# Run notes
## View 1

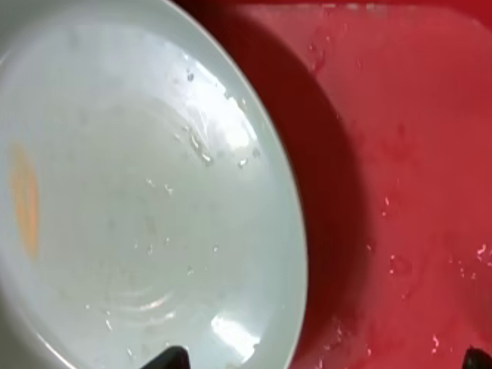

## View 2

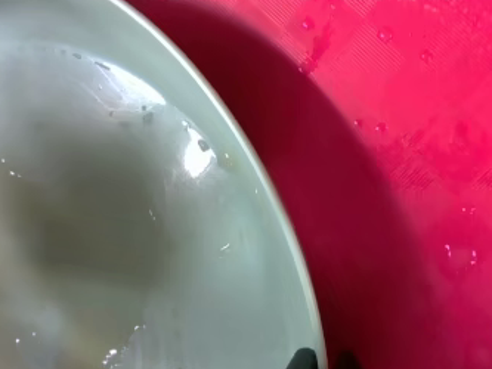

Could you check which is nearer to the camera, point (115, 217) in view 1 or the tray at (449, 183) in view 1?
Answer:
the tray at (449, 183) in view 1
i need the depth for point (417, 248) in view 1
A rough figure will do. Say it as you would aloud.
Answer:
one hundred forty-six millimetres
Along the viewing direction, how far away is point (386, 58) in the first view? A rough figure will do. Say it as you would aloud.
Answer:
one hundred forty millimetres
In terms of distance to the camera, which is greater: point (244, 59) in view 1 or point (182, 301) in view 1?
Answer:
point (182, 301) in view 1
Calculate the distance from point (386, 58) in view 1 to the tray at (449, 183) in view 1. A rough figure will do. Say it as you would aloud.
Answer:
forty-three millimetres
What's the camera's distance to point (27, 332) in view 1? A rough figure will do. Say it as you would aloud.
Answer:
two hundred thirty-five millimetres
